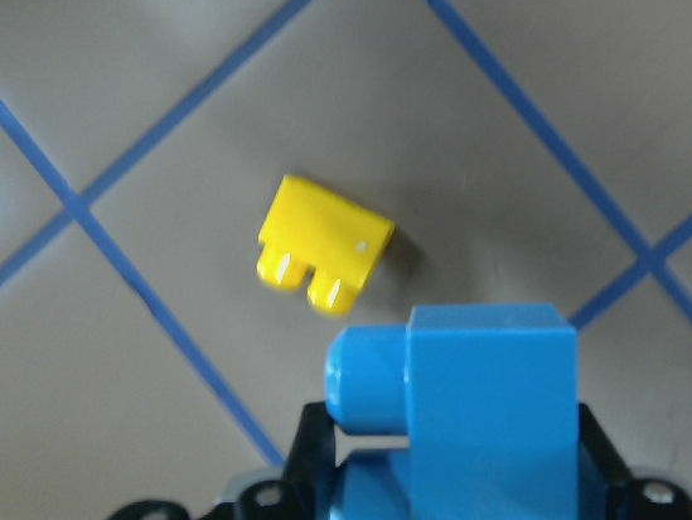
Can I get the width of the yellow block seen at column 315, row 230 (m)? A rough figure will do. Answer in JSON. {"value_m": 0.06}
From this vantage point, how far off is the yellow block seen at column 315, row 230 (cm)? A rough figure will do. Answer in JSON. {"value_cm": 32}
